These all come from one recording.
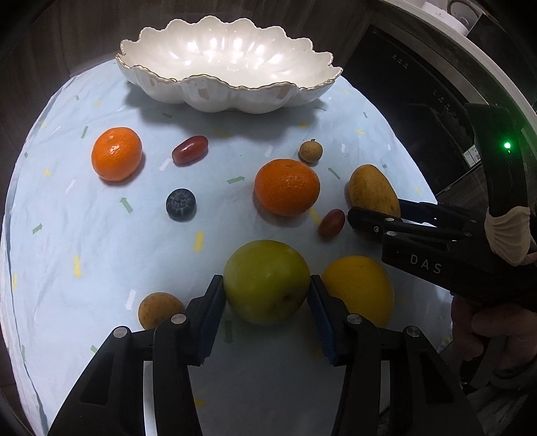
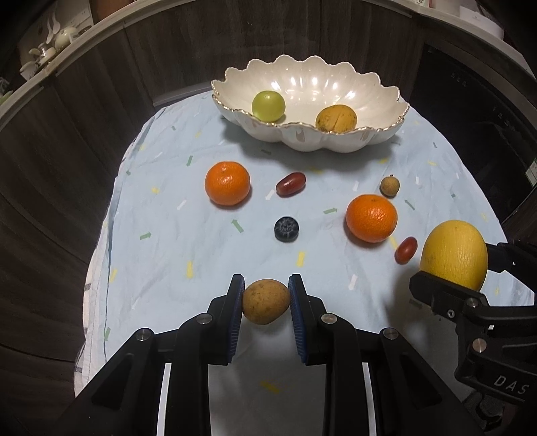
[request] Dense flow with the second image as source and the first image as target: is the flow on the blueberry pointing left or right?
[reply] left
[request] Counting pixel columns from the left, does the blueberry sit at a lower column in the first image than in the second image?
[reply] yes
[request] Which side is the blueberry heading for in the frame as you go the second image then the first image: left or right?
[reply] left
